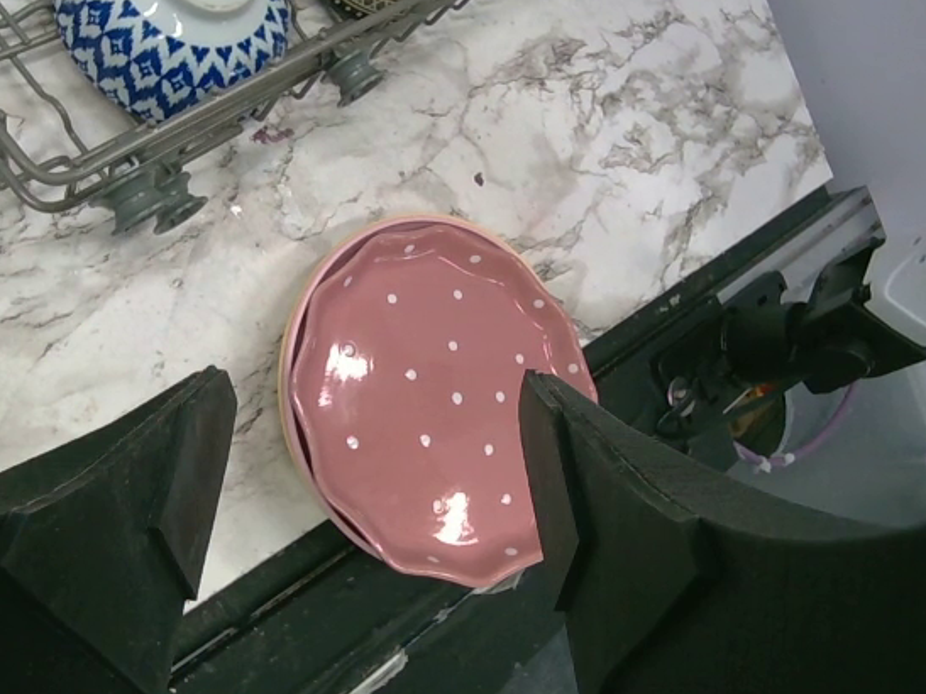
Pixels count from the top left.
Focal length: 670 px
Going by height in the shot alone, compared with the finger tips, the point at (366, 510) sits lower.
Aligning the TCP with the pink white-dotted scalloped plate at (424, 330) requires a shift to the right.
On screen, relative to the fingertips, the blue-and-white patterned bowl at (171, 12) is higher.
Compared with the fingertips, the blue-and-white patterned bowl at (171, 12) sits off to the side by 10 cm to the left.
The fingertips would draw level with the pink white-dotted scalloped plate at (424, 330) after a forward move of 15 cm.
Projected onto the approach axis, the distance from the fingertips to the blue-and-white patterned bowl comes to 21 cm.
